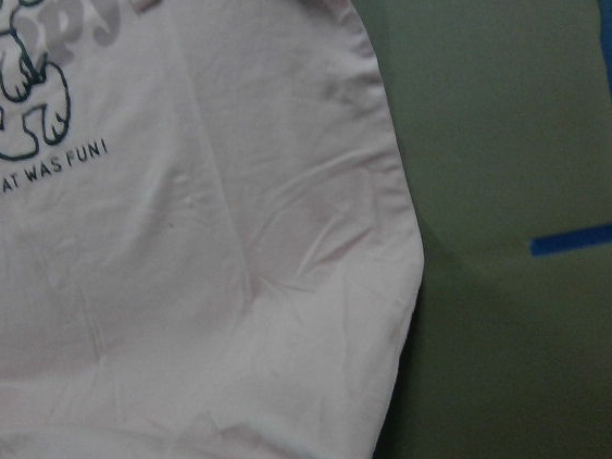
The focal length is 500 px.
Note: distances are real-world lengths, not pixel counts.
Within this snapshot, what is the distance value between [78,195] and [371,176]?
0.675 ft

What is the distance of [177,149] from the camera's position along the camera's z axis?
0.329 metres

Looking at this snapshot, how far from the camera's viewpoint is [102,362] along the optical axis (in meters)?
0.356

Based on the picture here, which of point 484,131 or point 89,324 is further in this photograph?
point 89,324

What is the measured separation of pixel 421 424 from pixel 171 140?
23.8 centimetres

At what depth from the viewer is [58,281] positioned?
1.197ft

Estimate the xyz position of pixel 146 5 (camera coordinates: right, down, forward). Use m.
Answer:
(-0.105, -0.146, 0.332)

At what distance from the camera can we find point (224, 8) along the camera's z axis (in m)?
0.316

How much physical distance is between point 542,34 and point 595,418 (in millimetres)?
212

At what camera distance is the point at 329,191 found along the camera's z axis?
0.309 m

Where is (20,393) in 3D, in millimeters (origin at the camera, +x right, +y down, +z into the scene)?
(-211, 121, 369)

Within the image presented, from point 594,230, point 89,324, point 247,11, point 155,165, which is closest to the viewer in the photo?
point 594,230

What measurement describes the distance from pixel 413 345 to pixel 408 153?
0.114 m

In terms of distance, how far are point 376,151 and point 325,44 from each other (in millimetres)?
71

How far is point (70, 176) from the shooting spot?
35.5cm

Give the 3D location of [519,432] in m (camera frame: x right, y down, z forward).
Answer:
(0.122, 0.116, 0.285)

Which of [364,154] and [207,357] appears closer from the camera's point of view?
[364,154]

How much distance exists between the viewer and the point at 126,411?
33.3cm

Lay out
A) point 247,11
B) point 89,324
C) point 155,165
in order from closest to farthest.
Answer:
point 247,11 < point 155,165 < point 89,324

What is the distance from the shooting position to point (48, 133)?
357 millimetres

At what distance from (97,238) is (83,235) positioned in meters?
0.012

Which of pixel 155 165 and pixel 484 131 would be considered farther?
pixel 155 165

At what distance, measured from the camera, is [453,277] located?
0.956 ft
